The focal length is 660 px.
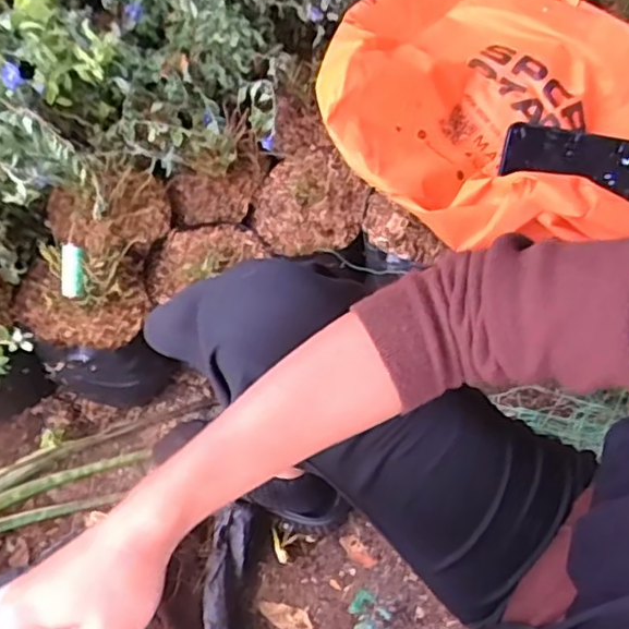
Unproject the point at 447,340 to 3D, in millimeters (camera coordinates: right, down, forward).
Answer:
(76, 15, 372)

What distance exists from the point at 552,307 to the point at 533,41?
0.537m

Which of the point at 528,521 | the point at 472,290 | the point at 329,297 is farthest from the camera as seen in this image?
the point at 528,521

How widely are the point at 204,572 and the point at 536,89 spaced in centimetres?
65.3

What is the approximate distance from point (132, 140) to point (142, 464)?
39.9cm

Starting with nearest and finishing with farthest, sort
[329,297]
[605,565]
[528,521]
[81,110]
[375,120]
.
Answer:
[605,565] → [329,297] → [528,521] → [375,120] → [81,110]

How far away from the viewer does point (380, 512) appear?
0.476m

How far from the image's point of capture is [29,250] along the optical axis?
827 millimetres

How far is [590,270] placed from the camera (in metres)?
0.319

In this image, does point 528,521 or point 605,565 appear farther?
point 528,521

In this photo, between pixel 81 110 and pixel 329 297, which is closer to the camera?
pixel 329 297

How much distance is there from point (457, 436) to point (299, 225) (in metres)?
0.414

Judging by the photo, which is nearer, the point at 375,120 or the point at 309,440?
the point at 309,440

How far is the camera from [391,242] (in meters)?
0.762

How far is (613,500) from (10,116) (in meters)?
0.698

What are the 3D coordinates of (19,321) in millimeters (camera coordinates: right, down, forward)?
(-325, 10, 761)

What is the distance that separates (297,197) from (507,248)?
18.11 inches

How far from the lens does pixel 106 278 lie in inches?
30.17

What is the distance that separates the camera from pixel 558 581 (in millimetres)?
432

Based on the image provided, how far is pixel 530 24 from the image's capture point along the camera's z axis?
76.8cm

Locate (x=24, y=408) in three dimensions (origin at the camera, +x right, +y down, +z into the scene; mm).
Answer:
(-365, 121, 859)

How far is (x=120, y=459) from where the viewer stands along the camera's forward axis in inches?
33.86

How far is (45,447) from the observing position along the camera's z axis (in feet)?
2.719
